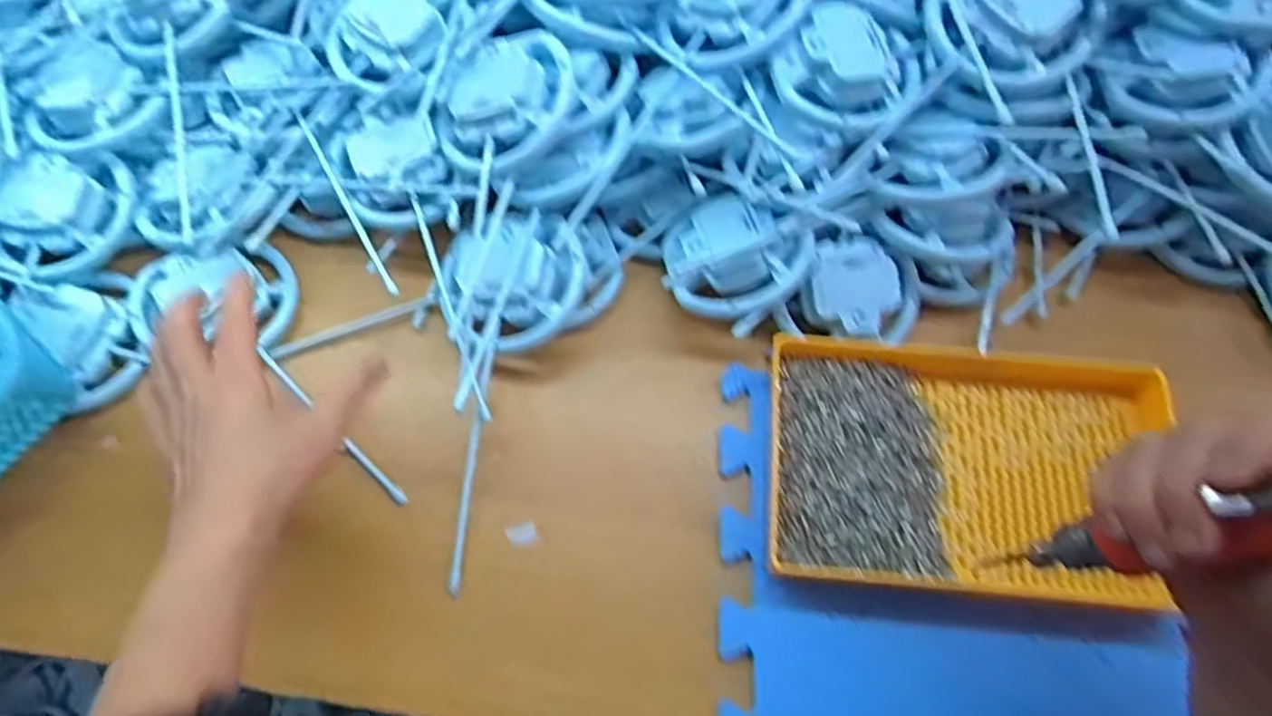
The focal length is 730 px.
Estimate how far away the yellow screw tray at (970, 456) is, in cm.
45.1
